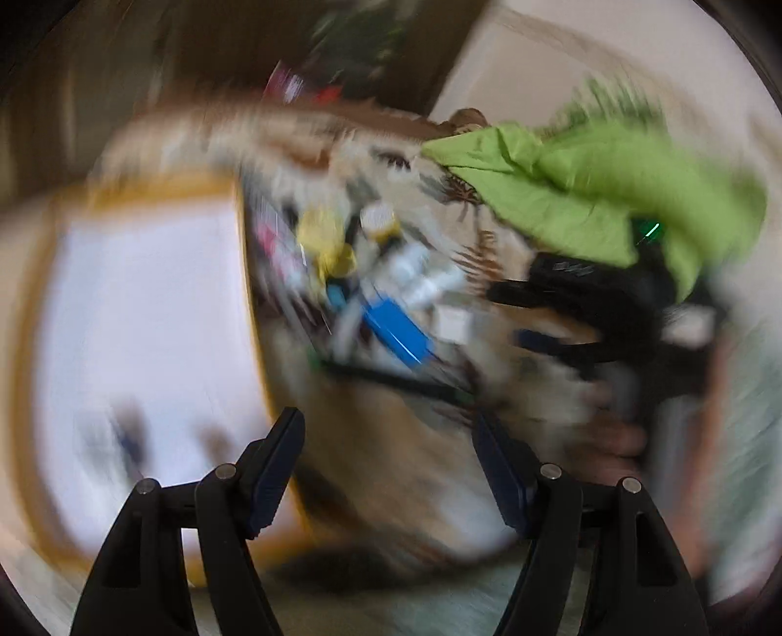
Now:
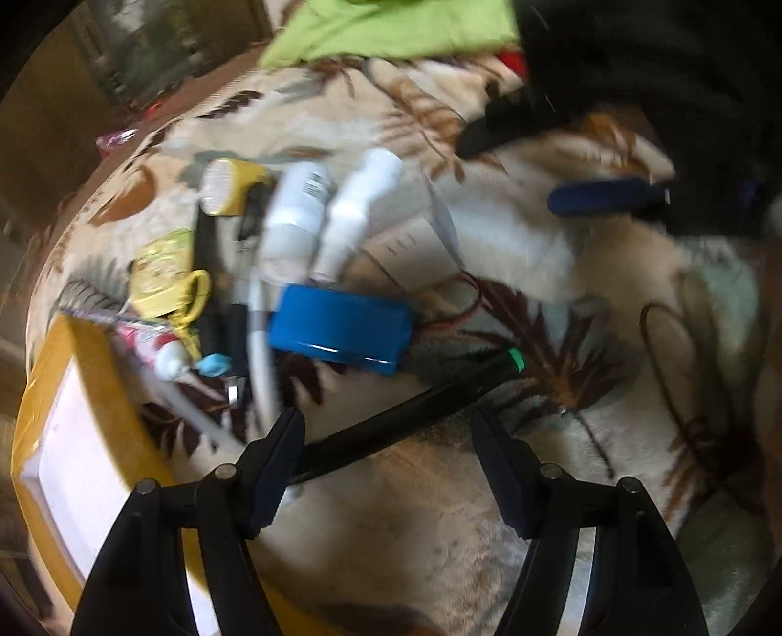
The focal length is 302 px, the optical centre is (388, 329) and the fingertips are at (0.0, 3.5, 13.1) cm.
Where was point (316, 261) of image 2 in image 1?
[405, 295]
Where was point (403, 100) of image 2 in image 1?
[482, 246]
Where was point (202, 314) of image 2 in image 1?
[338, 276]
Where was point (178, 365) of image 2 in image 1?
[297, 284]
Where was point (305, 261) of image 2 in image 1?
[401, 291]
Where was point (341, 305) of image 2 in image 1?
[407, 325]
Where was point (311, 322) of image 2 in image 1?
[390, 323]
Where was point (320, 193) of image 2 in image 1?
[423, 266]
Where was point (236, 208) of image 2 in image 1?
[380, 239]
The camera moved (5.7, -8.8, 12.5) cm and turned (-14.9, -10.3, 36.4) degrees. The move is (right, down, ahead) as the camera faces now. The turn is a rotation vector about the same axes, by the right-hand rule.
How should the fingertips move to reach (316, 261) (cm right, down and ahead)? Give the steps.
In image 1: (405, 295)
Lens distortion: small
Without the rotation = (405, 295) rotated by (14.9, 10.3, -36.4) degrees = (408, 193)
Shift in x = 408 - 316 = 92 px
Pixels from centre = 408 - 388 = 20 px
Depth = (focal length * move right - pixels from centre * move ahead) / shift = (302 * 5.7 - 20 * 12.5) / 92 = (1721.4 - 250) / 92 = 1471.4 / 92 = 16.0 cm
Right of the camera: about -4.0 cm
Down from the camera: about -3.8 cm
Offset = (right, down, depth) - fingertips = (-4.0, -3.8, 16.0) - (0.0, 3.5, 13.1) = (-4.0, -7.3, 2.9) cm
Between the fingers? no
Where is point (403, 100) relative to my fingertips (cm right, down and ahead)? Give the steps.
In image 1: (482, 246)
Lens distortion: significant, but it mostly cancels in the depth
Without the rotation = (482, 246) rotated by (14.9, 10.3, -36.4) degrees = (449, 80)
Shift in x = 449 - 403 = 46 px
Pixels from centre = 449 - 388 = 61 px
Depth = (focal length * move right - pixels from centre * move ahead) / shift = (302 * 5.7 - 61 * 12.5) / 46 = (1721.4 - 762.5) / 46 = 958.9 / 46 = 20.8 cm
Right of the camera: about 1.3 cm
Down from the camera: about -20.1 cm
Offset = (right, down, depth) - fingertips = (1.3, -20.1, 20.8) - (0.0, 3.5, 13.1) = (1.3, -23.6, 7.7) cm
Between the fingers? no
